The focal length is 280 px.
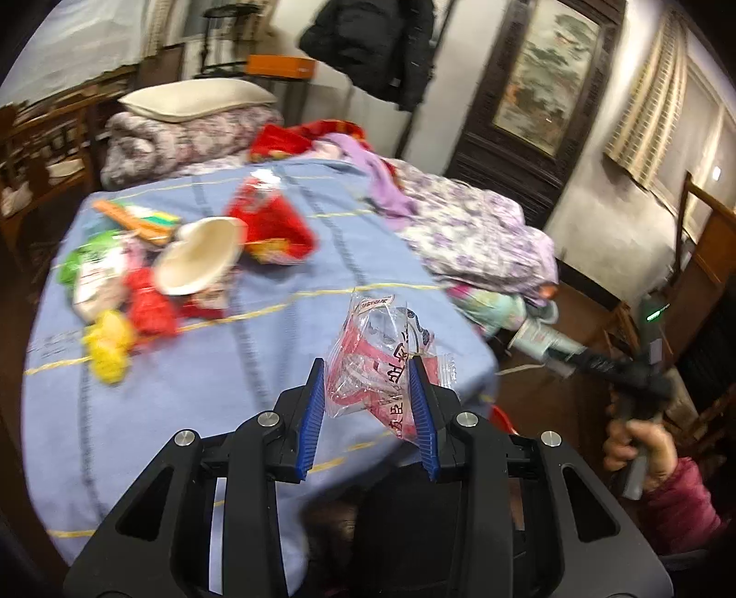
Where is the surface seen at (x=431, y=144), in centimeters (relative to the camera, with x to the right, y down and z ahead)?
(35.0, -84.1, 140.3)

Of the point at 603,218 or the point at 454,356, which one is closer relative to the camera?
the point at 454,356

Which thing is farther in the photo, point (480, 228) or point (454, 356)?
point (480, 228)

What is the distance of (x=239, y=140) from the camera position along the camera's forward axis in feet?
3.192

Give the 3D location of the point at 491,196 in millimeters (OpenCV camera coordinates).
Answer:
(503, -402, 1036)

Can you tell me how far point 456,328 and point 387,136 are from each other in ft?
4.623

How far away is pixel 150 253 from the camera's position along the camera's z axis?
0.234 m

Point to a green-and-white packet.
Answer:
(90,272)

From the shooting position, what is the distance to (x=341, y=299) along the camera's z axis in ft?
0.915

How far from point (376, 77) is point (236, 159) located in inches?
24.80

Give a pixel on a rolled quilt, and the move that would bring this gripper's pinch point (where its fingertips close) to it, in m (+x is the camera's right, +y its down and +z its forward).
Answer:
(188,138), offset (-0.634, -0.583, 0.604)

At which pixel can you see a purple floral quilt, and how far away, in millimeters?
(474,244), 686 millimeters

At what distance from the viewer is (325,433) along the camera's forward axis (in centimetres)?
18.2

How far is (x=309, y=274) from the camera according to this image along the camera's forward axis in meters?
0.291

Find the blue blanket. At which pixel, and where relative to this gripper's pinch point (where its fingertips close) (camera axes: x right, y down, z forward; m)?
(230, 368), offset (-0.108, 0.024, 0.069)

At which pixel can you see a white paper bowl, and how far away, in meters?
(198, 262), 0.211 meters

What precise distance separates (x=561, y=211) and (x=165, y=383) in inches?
73.37

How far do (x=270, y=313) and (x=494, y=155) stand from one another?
1304 mm

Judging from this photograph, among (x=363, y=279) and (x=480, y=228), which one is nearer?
(x=363, y=279)

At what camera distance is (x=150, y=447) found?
5.21 inches

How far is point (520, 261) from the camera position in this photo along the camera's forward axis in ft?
2.122

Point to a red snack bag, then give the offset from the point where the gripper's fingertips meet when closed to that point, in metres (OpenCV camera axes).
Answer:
(272, 226), offset (-0.094, -0.101, 0.129)

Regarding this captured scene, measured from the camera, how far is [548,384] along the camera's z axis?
93.1cm
